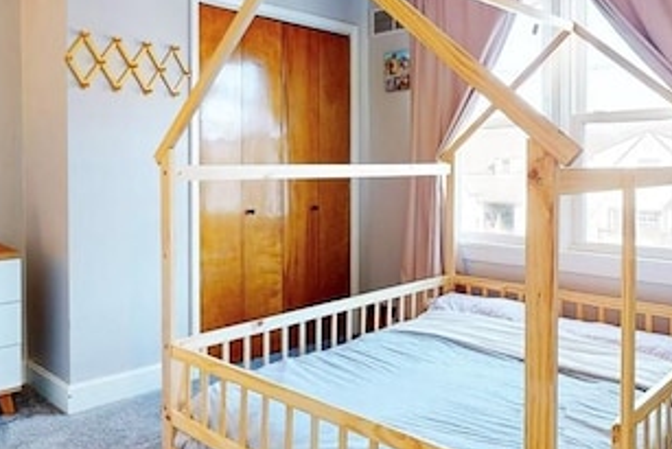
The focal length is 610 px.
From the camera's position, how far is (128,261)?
305 cm

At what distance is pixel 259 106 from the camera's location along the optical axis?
3577 mm

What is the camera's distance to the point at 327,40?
3.92 meters

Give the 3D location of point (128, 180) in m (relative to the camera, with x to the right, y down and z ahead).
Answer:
(-1.06, -0.23, 3.02)

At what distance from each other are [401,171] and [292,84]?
1.20m

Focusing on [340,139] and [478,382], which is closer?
[478,382]

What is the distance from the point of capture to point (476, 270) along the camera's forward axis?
365 cm

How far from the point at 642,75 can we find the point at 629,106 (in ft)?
1.34

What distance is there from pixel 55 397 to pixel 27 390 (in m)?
0.29

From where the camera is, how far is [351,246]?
4.20 m

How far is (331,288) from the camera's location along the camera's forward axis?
4133mm

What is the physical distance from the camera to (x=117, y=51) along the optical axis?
2900mm

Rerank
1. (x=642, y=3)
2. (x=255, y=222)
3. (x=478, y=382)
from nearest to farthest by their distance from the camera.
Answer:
(x=478, y=382), (x=642, y=3), (x=255, y=222)

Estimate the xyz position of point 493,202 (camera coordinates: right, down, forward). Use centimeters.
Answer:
(90, -14, 363)

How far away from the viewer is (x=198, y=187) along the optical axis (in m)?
3.30

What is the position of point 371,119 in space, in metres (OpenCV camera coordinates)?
(0.23, -0.73, 4.14)

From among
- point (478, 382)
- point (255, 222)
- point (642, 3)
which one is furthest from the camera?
point (255, 222)

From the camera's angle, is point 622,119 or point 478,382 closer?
point 478,382

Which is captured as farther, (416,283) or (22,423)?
(416,283)

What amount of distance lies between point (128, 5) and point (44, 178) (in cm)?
97

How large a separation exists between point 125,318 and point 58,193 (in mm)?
709

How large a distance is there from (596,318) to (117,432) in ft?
7.70

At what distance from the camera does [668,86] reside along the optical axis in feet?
9.42
